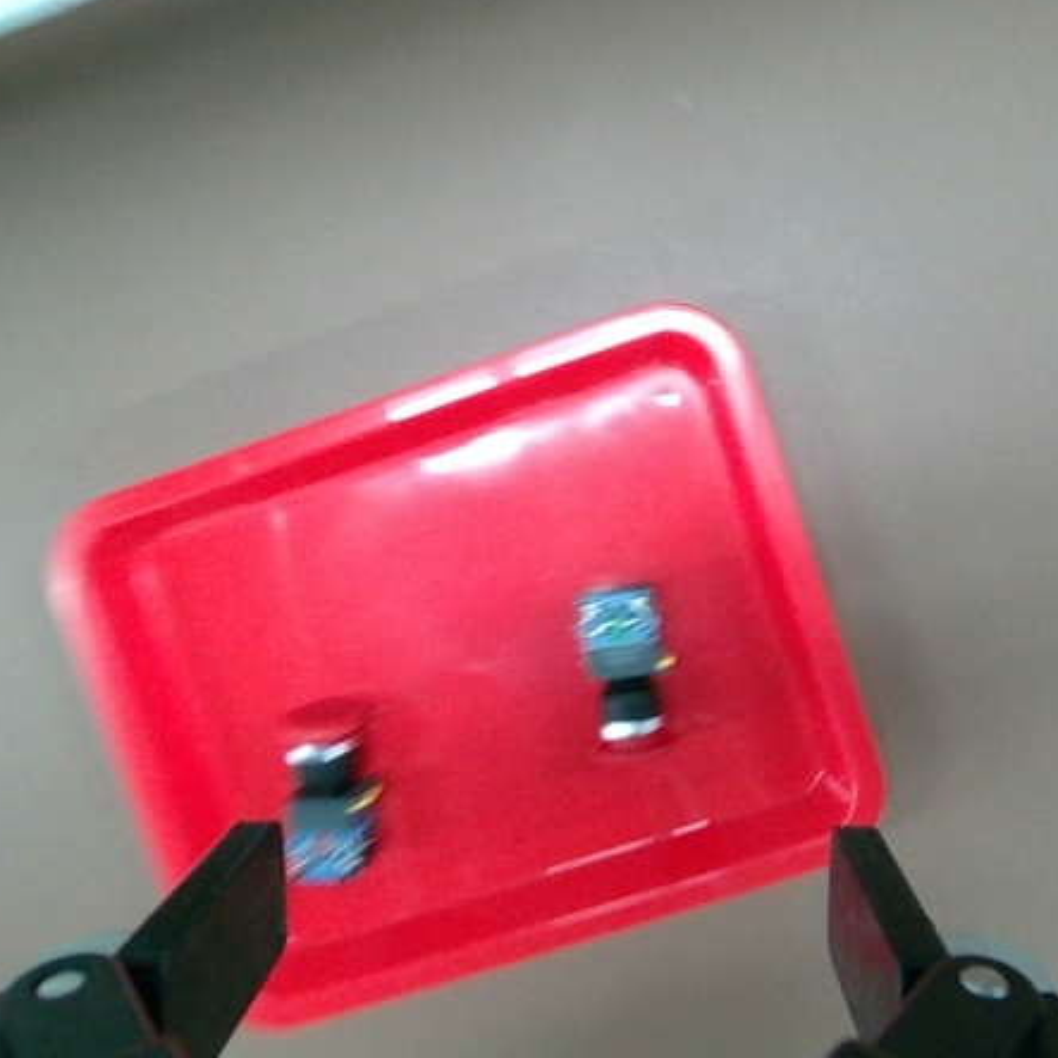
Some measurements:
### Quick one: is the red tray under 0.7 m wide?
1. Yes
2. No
1

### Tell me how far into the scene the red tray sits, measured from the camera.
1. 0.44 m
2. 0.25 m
1

